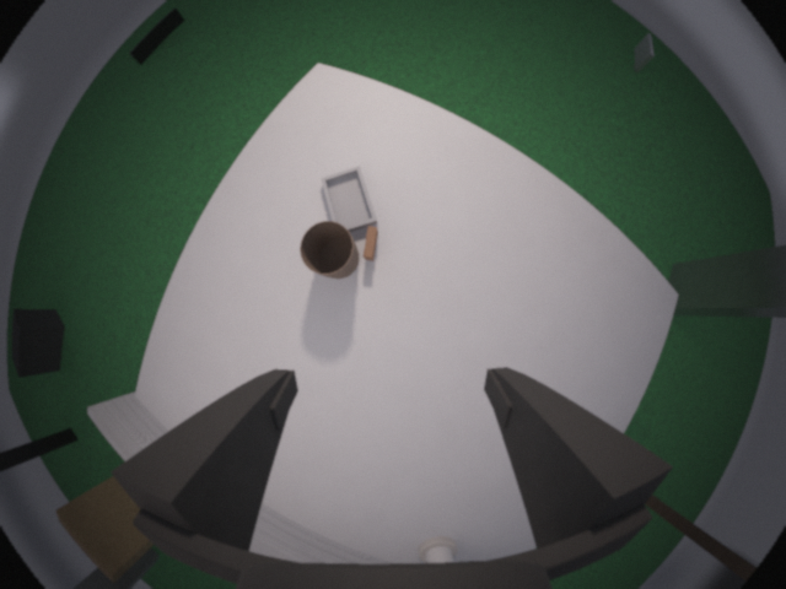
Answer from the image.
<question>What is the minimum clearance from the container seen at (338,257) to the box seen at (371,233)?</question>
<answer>around 0.8cm</answer>
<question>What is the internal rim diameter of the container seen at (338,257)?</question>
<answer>around 7.5cm</answer>
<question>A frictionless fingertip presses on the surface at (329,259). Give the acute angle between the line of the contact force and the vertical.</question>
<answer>around 0°</answer>
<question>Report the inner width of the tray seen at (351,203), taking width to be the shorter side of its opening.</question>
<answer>around 6.0cm</answer>
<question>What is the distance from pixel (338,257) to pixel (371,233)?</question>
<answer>around 7.7cm</answer>
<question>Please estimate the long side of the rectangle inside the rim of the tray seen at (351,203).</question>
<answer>around 9.8cm</answer>
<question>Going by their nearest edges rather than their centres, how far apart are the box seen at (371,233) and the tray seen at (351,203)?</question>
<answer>around 1.0cm</answer>
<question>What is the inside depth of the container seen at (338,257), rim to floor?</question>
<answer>around 9.7cm</answer>
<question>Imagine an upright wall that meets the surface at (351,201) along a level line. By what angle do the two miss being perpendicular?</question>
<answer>around 0°</answer>
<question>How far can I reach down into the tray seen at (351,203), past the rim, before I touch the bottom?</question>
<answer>around 1.4cm</answer>
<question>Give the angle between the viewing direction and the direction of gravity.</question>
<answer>around 2°</answer>
